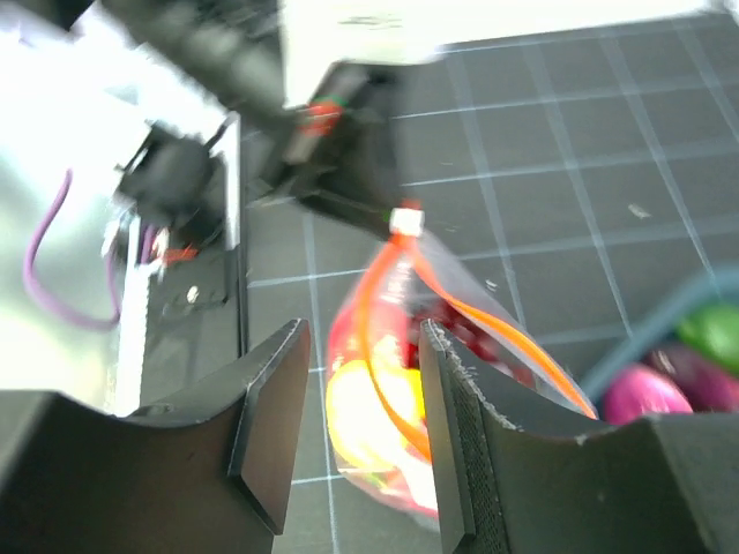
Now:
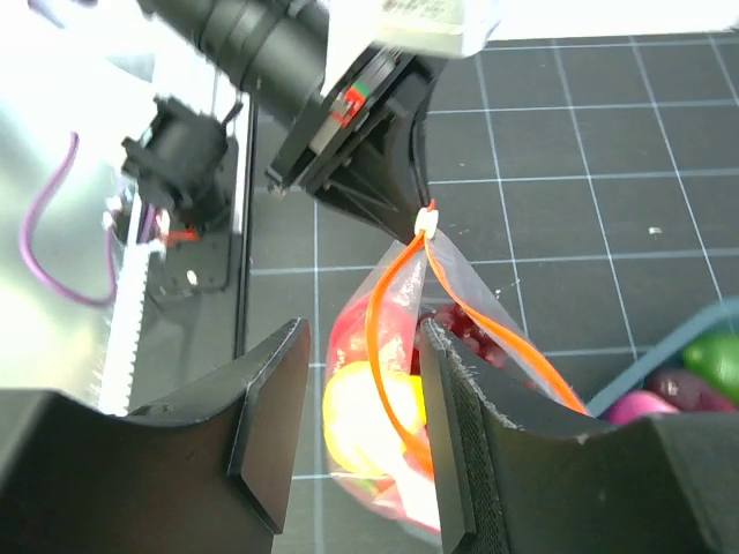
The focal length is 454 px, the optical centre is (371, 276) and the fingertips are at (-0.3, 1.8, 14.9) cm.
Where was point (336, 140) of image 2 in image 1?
[319, 149]
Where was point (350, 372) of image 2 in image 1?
[349, 370]
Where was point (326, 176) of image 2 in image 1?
[312, 183]
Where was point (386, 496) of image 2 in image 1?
[393, 485]
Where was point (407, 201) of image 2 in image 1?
[389, 204]
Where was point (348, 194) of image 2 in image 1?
[333, 200]
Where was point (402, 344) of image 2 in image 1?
[397, 340]
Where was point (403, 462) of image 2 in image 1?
[407, 454]
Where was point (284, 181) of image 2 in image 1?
[273, 192]
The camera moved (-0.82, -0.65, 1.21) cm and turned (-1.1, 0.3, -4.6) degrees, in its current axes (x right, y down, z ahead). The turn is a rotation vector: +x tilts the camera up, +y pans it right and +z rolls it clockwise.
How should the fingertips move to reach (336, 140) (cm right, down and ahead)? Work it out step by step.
Same point in image 1: (319, 149)
Lens distortion: small
Corrected for the turn = (319, 149) rotated by (1.1, -0.3, 4.6) degrees = (327, 136)
Parallax in x = 327 - 336 = -9 px, too small to triangulate
Depth: about 20.4 cm
Right of the camera = (x - centre x) * depth / focal length = (336 - 371) * 20.4 / 454 = -1.6 cm
Down from the camera = (y - centre y) * depth / focal length = (140 - 276) * 20.4 / 454 = -6.1 cm
From the fingertips = (right, down, depth) - fingertips = (-1.6, -6.1, 20.4) - (-0.3, 1.8, 14.9) = (-1.3, -7.9, 5.5) cm
Would closing now pinch that exact spot? no
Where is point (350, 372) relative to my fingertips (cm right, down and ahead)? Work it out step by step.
Same point in image 1: (349, 370)
Lens distortion: small
Corrected for the turn = (349, 370) rotated by (1.1, -0.3, 4.6) degrees = (340, 359)
Parallax in y = 359 - 372 = -13 px
Pixels from centre = 359 - 276 = 83 px
Depth = (focal length * move down - pixels from centre * move ahead) / parallax = (454 * (-0.65) - 83 * 1.21) / (-13) = (-295.1 - 100.43) / (-13) = -395.53 / (-13) = 30.4 cm
Right of the camera = (x - centre x) * depth / focal length = (350 - 371) * 30.4 / 454 = -1.4 cm
Down from the camera = (y - centre y) * depth / focal length = (372 - 276) * 30.4 / 454 = 6.4 cm
From the fingertips = (right, down, depth) - fingertips = (-1.4, 6.4, 30.4) - (-0.3, 1.8, 14.9) = (-1.1, 4.6, 15.5) cm
Would closing now pinch that exact spot? no
